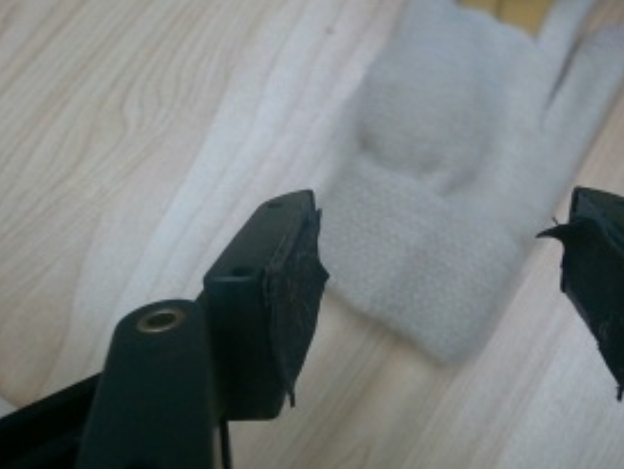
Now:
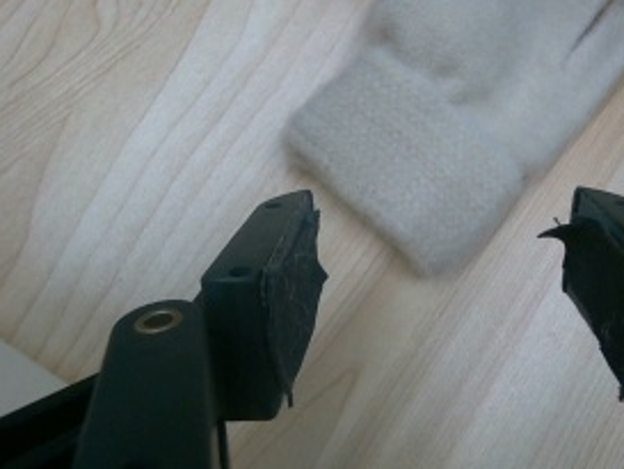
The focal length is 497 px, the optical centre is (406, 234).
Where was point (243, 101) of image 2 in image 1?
[255, 189]
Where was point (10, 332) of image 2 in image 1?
hidden
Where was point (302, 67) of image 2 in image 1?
[309, 151]
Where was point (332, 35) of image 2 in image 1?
[336, 118]
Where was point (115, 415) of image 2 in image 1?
on the gripper
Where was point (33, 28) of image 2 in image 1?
[69, 135]
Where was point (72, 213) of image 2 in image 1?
[106, 305]
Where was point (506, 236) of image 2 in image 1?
[509, 305]
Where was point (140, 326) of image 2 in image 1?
on the gripper
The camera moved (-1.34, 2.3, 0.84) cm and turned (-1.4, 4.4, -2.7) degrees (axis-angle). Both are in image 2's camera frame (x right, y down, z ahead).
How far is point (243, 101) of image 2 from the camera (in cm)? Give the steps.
In image 1: (255, 189)
Lens distortion: small
Corrected for the turn = (255, 189) rotated by (1.4, -4.4, 2.7) degrees = (214, 167)
Parallax in y = 167 − 101 = 66 px
Pixels from centre = 167 − 234 = -67 px
Depth = (focal length × move down − pixels from centre × move ahead) / parallax = (497 × 2.3 − (-67) × 0.84) / 66 = (1143.1 − (-56.28)) / 66 = 1199.38 / 66 = 18.2 cm
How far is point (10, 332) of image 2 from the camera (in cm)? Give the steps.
In image 1: hidden, so can't triangulate
Estimated depth ≈ 15.1 cm
